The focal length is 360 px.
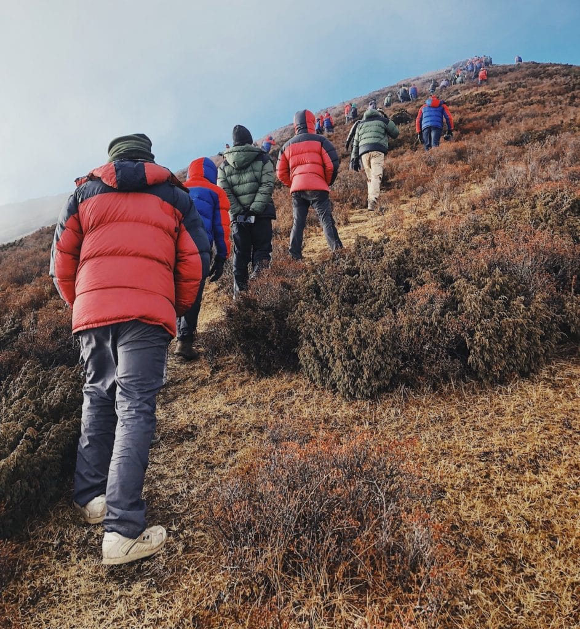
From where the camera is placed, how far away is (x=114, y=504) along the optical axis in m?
1.74

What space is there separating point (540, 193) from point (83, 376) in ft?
18.2

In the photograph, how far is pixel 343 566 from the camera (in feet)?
4.78

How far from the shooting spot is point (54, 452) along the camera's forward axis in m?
2.23

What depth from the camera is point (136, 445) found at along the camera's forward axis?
6.08 feet

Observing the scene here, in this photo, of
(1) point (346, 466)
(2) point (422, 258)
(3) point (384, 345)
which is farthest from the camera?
(2) point (422, 258)

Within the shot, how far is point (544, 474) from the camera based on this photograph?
6.18 ft

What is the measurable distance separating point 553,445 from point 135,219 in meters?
2.72

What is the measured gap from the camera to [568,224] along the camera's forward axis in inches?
150

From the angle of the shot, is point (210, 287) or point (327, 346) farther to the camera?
point (210, 287)

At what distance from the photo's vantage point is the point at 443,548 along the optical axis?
4.88 feet

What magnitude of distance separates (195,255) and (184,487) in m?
1.46

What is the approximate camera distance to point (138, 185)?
83.4 inches

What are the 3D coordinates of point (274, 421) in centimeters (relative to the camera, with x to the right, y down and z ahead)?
(-12, 80, 272)

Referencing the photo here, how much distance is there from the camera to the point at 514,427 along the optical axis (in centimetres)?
223

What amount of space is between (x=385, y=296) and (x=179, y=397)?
2109 mm

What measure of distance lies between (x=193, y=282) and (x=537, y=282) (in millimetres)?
2705

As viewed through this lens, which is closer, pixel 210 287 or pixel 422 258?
pixel 422 258

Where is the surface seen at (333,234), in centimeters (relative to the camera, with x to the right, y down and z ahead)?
(62, -116, 524)

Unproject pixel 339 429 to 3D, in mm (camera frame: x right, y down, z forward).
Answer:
(346, 801, 2521)

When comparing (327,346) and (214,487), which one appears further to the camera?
(327,346)

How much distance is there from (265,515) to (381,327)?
5.38ft

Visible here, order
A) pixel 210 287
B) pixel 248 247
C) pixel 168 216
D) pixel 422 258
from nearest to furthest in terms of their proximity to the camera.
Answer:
1. pixel 168 216
2. pixel 422 258
3. pixel 248 247
4. pixel 210 287
